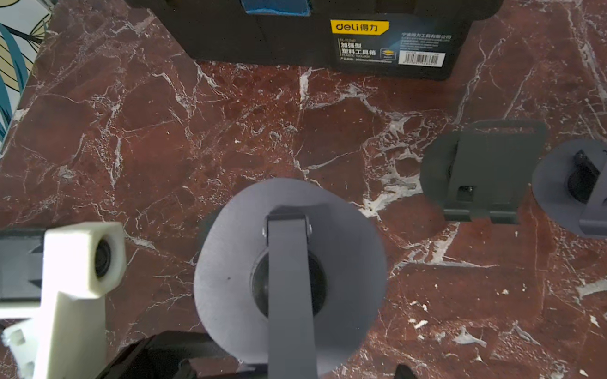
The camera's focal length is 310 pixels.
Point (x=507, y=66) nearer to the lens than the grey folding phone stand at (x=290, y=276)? no
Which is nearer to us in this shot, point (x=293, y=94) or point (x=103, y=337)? point (x=103, y=337)
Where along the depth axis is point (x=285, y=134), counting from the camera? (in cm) 37.2 cm from the camera.
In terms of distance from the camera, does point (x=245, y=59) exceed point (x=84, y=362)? yes
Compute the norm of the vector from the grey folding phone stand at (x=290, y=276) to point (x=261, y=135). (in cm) It's about 28.4 cm.
